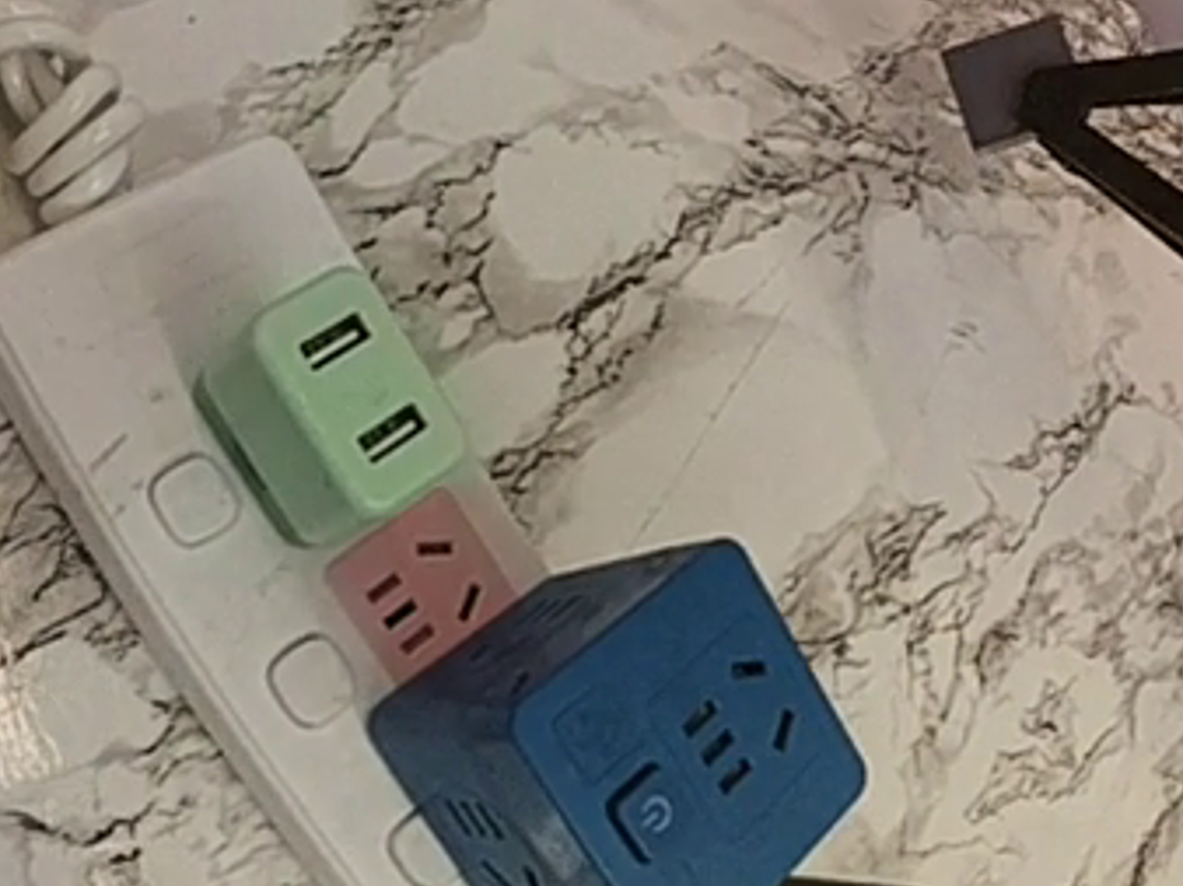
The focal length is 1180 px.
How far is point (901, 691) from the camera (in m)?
0.347
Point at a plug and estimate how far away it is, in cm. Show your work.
Pixel: (337, 418)
Endpoints: (262, 310), (395, 512)
Apparent size = sqrt((395 - 262)^2 + (512 - 310)^2) = 242 px
Physical size: about 4.0 cm
Depth = focal length * physical size / apparent size = 1180 * 4.0 / 242 = 19.5 cm
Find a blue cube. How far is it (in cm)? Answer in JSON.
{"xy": [631, 758], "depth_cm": 18.8}
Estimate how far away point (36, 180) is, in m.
0.223
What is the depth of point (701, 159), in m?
0.353
